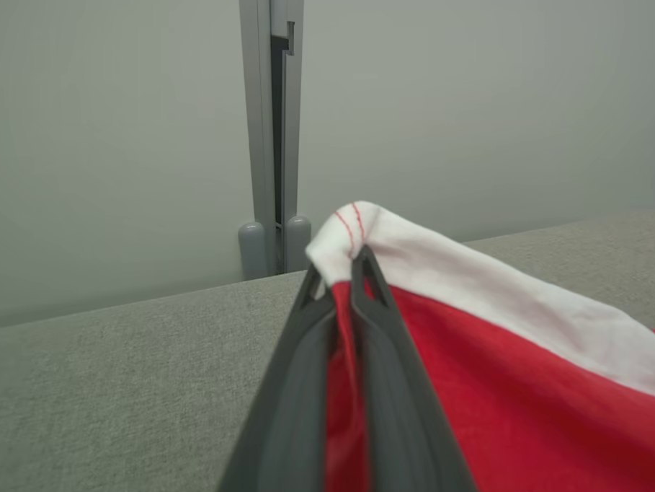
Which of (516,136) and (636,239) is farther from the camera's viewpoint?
(516,136)

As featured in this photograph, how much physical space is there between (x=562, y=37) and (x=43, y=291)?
0.802 m

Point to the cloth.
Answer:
[541, 384]

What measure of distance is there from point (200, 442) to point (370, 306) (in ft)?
0.451

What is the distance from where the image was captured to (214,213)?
492mm

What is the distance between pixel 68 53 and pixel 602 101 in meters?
0.757

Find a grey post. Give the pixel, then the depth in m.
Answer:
(264,125), 0.444 m

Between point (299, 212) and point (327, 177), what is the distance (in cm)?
6.9

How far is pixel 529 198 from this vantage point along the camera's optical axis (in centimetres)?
65.8

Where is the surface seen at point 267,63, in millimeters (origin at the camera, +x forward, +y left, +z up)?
(401, 68, 209)

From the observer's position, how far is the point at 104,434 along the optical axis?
0.567 ft

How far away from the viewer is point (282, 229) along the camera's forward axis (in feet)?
1.807

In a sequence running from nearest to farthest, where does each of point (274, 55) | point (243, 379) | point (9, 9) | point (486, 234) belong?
point (243, 379) < point (9, 9) < point (274, 55) < point (486, 234)

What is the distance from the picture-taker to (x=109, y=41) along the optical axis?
0.343 meters

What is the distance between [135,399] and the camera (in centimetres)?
18.8

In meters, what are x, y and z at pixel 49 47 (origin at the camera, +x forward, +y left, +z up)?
(0.332, 0.262, 0.187)

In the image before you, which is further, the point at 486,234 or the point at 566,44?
the point at 486,234

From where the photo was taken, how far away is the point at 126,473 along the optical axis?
0.159 m

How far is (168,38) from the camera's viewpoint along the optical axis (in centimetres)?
35.5
